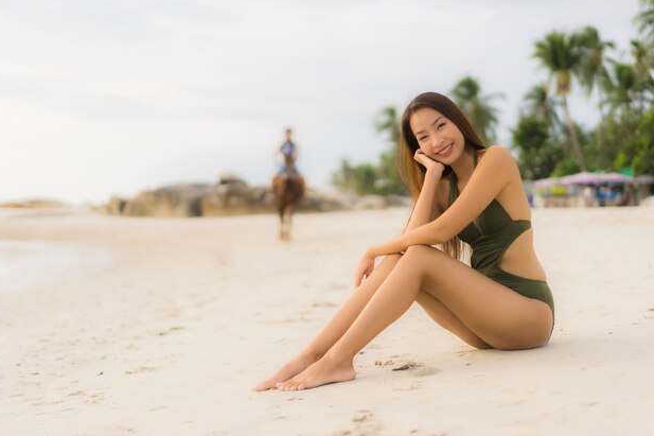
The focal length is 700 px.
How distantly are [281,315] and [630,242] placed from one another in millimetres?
4575

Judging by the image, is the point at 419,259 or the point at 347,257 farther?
the point at 347,257

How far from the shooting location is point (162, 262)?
469 inches

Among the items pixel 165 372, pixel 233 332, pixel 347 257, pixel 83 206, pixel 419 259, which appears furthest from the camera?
pixel 83 206

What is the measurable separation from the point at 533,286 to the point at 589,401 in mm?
857

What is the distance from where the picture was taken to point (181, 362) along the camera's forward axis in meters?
4.21

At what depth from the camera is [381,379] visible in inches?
122

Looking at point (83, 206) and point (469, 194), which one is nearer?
point (469, 194)

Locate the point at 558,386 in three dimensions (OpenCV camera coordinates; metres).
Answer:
(0.85, 0.62, 2.58)

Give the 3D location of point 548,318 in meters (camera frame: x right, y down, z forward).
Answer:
(1.01, 0.46, 3.18)

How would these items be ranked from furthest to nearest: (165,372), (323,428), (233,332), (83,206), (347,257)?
(83,206) → (347,257) → (233,332) → (165,372) → (323,428)

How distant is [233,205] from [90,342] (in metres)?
21.6

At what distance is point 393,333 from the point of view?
4.44 metres

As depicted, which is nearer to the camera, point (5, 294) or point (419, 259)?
point (419, 259)

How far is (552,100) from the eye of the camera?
49.9 metres

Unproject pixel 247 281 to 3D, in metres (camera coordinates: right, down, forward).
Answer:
(-0.97, 0.78, 8.53)

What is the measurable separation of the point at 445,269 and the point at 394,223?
14.1 metres

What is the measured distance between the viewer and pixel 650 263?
20.2 feet

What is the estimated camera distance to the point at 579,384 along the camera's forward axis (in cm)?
258

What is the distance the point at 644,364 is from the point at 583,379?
0.32m

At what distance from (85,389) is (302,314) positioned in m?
2.22

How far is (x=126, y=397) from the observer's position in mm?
3390

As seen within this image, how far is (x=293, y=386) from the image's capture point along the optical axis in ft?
10.00
